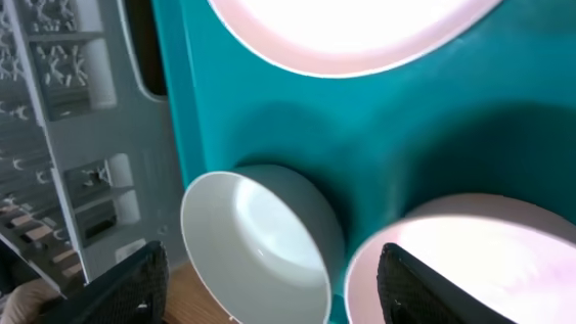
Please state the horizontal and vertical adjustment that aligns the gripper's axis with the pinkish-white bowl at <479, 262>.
right: 0.105 metres; down: 0.055 metres
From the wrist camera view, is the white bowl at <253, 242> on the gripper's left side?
yes
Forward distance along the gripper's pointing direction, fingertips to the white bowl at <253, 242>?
0.134 metres
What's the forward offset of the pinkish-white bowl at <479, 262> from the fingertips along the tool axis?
0.055 metres
